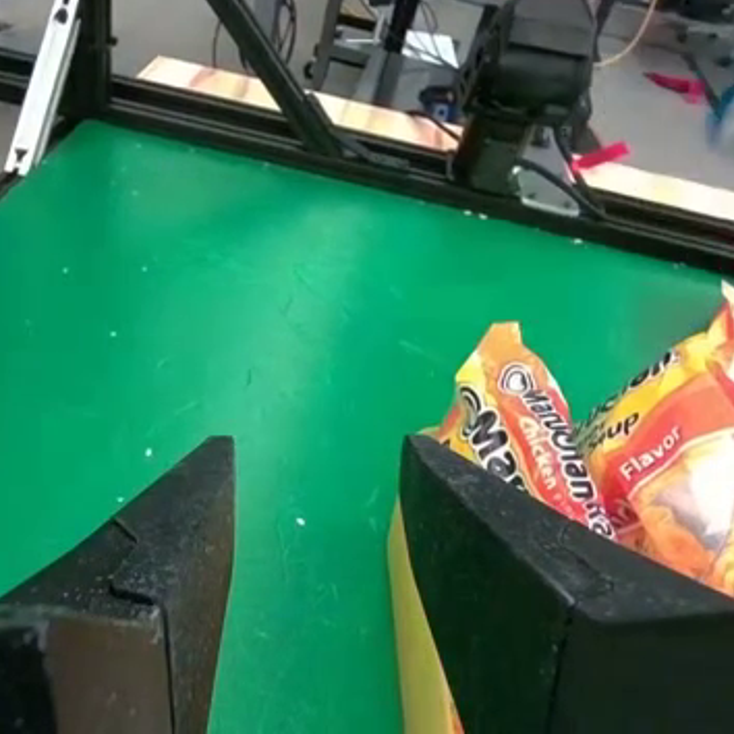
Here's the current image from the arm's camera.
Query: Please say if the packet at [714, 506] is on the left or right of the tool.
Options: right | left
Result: right
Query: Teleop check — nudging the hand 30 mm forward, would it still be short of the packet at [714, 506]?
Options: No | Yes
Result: Yes
